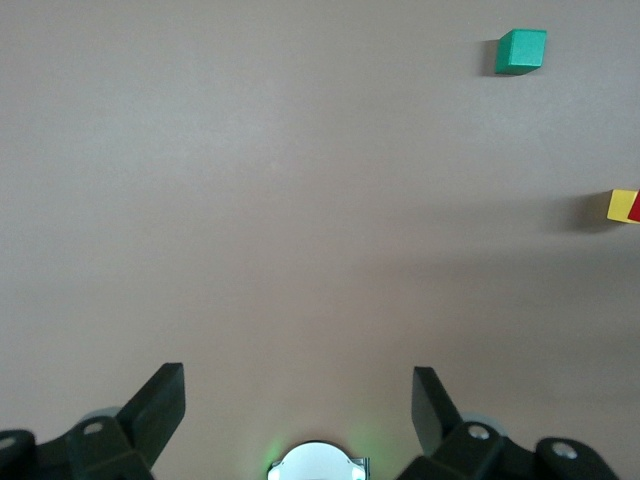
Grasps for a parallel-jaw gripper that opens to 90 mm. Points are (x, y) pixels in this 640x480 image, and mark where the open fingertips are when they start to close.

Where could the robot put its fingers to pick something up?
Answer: [[494, 36], [539, 71]]

